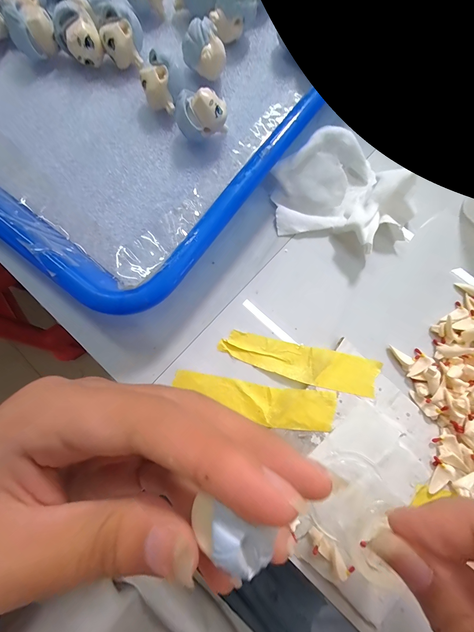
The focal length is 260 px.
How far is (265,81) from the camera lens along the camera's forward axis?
0.551 ft

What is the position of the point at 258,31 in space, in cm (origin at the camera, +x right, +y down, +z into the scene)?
(1.5, -19.4, 17.8)

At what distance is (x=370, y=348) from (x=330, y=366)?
2.7 cm

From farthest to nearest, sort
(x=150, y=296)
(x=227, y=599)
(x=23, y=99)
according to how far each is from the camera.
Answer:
(x=227, y=599)
(x=23, y=99)
(x=150, y=296)

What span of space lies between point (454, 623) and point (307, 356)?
95mm

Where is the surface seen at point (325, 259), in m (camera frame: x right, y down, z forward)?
(0.052, -0.034, 0.155)

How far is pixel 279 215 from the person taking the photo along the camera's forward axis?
155 mm

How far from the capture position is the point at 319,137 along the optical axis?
14.6cm

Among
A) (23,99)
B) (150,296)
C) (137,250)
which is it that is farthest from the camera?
(23,99)

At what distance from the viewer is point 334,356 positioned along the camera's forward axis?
0.139m

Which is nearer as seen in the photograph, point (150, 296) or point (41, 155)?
point (150, 296)

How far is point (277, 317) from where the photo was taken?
0.147 m

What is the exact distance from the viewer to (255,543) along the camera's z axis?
6.4 cm

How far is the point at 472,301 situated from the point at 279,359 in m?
0.113

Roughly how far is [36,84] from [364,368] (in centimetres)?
26.1

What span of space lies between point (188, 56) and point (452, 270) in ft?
0.664

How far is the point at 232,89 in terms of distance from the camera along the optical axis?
6.56 inches

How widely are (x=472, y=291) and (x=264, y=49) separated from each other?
202 millimetres

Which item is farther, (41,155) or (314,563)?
(41,155)

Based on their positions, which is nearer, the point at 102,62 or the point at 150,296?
the point at 150,296

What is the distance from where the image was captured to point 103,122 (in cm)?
15.7

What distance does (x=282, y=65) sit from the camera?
0.171 metres

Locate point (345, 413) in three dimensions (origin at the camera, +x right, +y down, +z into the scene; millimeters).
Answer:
(55, 50, 134)
